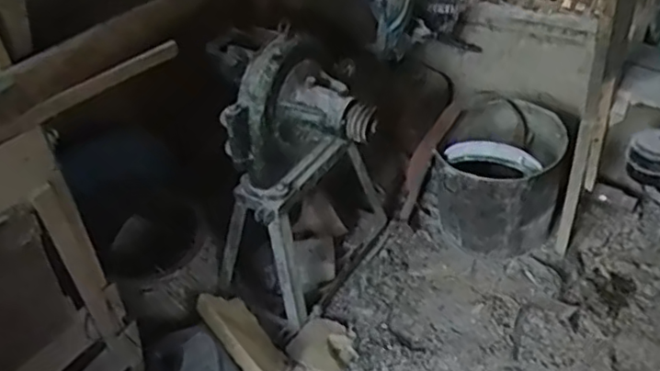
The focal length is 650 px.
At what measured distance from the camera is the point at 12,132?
1.160 meters

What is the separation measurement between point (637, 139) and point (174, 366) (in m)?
1.313

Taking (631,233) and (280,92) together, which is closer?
(280,92)

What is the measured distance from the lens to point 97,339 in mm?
1498

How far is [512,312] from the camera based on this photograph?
1759mm

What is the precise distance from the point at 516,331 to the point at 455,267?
0.879 ft

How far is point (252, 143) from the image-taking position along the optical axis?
1.490 meters

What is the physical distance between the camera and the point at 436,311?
70.49 inches

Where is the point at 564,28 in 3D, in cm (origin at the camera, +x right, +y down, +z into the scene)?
(69.1, -46.1, 190.4)

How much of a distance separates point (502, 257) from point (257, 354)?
2.517 feet

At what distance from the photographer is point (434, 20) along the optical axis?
76.91 inches

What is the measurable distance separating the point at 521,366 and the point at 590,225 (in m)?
0.568

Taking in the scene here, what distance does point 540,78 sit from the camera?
2031 mm

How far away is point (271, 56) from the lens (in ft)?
4.777

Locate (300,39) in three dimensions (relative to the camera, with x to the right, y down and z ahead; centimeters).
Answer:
(-6.9, -33.8, 148.9)

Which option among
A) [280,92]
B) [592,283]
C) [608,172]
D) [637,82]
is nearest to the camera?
[280,92]

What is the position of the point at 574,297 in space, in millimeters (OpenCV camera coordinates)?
(673, 307, 1777)

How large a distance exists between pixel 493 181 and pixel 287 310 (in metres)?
0.656

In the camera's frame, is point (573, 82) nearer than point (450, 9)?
Yes

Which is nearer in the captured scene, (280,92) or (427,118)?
(280,92)

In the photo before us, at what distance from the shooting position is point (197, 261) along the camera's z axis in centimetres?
175.6

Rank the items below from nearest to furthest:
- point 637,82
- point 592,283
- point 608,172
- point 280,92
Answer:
point 280,92, point 637,82, point 592,283, point 608,172

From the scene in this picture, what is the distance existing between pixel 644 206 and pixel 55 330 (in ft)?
5.445
